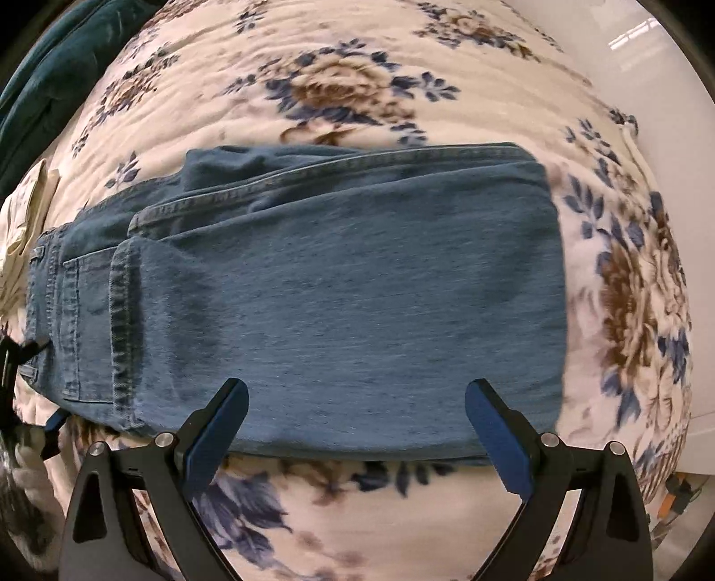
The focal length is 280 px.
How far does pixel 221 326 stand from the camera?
0.548ft

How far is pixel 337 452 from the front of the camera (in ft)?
0.489

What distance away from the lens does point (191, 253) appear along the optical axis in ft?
0.560

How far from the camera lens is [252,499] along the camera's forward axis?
0.501 ft

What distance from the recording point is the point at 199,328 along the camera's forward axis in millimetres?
166

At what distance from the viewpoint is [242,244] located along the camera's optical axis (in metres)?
0.169

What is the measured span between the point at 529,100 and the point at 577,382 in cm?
30.5

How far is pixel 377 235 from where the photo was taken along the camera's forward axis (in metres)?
0.162

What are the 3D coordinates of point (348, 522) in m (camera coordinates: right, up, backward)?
(-0.005, -0.162, -0.153)

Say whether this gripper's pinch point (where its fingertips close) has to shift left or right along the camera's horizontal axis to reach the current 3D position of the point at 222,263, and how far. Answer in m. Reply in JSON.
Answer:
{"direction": "left", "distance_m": 0.091}

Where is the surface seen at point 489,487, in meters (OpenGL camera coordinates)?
(0.105, -0.146, -0.159)

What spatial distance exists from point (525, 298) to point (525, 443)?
0.403 ft

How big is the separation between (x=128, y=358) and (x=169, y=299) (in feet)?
0.218

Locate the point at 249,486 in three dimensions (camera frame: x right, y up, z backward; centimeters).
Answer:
(-7.7, -13.5, -15.5)

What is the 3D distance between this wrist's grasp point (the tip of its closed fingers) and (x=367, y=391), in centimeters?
3.3

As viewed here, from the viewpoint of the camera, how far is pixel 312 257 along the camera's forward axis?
0.541ft

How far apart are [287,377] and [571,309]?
22.8cm

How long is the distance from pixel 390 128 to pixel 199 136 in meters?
0.181

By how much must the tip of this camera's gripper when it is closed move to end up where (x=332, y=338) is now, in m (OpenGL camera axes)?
(-0.015, 0.015, -0.033)

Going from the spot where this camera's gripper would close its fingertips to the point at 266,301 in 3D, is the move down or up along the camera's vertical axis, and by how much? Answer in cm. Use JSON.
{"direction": "up", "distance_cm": 3.7}

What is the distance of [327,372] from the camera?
0.160m

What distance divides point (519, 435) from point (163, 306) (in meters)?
0.213
